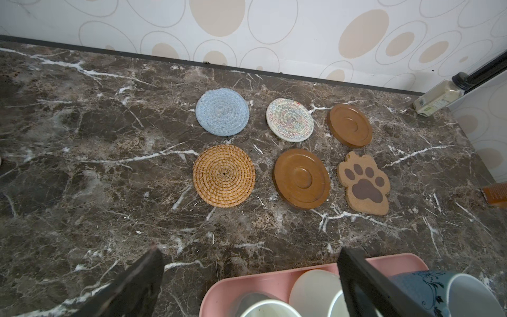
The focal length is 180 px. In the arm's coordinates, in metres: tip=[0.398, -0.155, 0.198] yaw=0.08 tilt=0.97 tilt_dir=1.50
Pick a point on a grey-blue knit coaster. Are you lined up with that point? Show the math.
Grey-blue knit coaster: pixel (222, 113)
Spot straight below the gripper: (221, 260)
Error right in the image ≈ -0.016 m
Error up in the image ≈ 0.237 m
Image right, in the arm's axes = (cos(yaw), sin(yaw)) = (cos(0.08), sin(0.08)) = (0.997, 0.080)
Image up, in the arm's axes = (-sin(yaw), cos(yaw)) = (-0.080, 0.997)
Move = error right * image right + error up * image up = -0.016 * (0.997, 0.080) + 0.237 * (-0.080, 0.997) = (-0.035, 0.235) m
Target = tip + move = (0.398, -0.155) + (-0.035, 0.235) = (0.363, 0.080) m
Length of the move = sqrt((-0.035)^2 + 0.235^2) = 0.238 m
Lined up (within 0.02 m)? 0.238 >= 0.02, so no
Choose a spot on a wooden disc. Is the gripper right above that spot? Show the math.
Wooden disc: pixel (300, 172)
Spot straight below the gripper: (221, 260)
Error right in the image ≈ 0.136 m
Error up in the image ≈ 0.137 m
Image right, in the arm's axes = (cos(yaw), sin(yaw)) = (cos(0.08), sin(0.08)) = (0.997, 0.080)
Image up, in the arm's axes = (-sin(yaw), cos(yaw)) = (-0.080, 0.997)
Move = error right * image right + error up * image up = 0.136 * (0.997, 0.080) + 0.137 * (-0.080, 0.997) = (0.125, 0.147) m
Target = tip + move = (0.398, -0.155) + (0.125, 0.147) = (0.523, -0.008) m
Length of the move = sqrt(0.125^2 + 0.147^2) = 0.193 m
Lined up (within 0.02 m)? 0.193 >= 0.02, so no
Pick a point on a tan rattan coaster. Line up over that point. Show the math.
Tan rattan coaster: pixel (224, 171)
Spot straight below the gripper: (221, 260)
Error right in the image ≈ -0.005 m
Error up in the image ≈ 0.127 m
Image right, in the arm's axes = (cos(yaw), sin(yaw)) = (cos(0.08), sin(0.08)) = (0.997, 0.080)
Image up, in the arm's axes = (-sin(yaw), cos(yaw)) = (-0.080, 0.997)
Move = error right * image right + error up * image up = -0.005 * (0.997, 0.080) + 0.127 * (-0.080, 0.997) = (-0.015, 0.126) m
Target = tip + move = (0.398, -0.155) + (-0.015, 0.126) = (0.383, -0.029) m
Length of the move = sqrt((-0.015)^2 + 0.126^2) = 0.127 m
Lined up to begin with (within 0.02 m)? 0.127 >= 0.02, so no
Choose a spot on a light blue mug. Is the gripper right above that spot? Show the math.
Light blue mug: pixel (447, 288)
Spot straight below the gripper: (221, 260)
Error right in the image ≈ 0.244 m
Error up in the image ≈ -0.028 m
Image right, in the arm's axes = (cos(yaw), sin(yaw)) = (cos(0.08), sin(0.08)) = (0.997, 0.080)
Image up, in the arm's axes = (-sin(yaw), cos(yaw)) = (-0.080, 0.997)
Move = error right * image right + error up * image up = 0.244 * (0.997, 0.080) + (-0.028) * (-0.080, 0.997) = (0.246, -0.008) m
Target = tip + move = (0.398, -0.155) + (0.246, -0.008) = (0.644, -0.163) m
Length of the move = sqrt(0.246^2 + (-0.008)^2) = 0.246 m
Lined up (within 0.02 m)? 0.246 >= 0.02, so no
